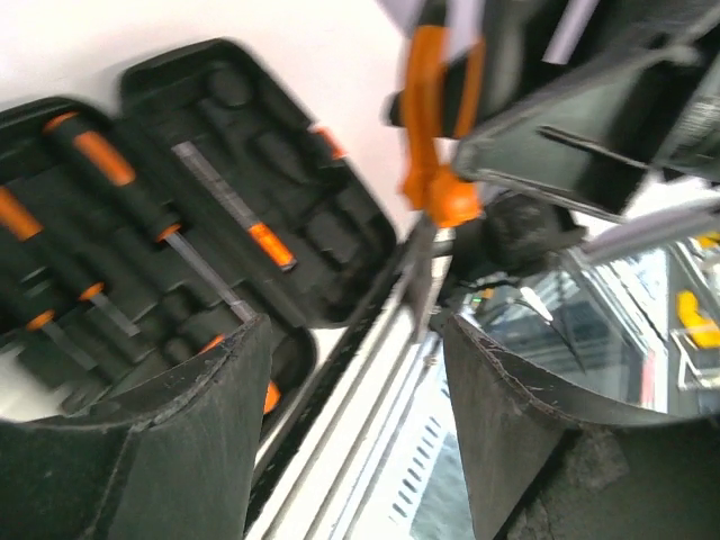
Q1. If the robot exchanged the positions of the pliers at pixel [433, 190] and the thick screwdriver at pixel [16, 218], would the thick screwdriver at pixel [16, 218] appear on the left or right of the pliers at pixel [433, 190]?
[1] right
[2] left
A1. [1]

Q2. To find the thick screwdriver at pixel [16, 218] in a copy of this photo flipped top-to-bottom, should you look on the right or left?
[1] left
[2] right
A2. [1]

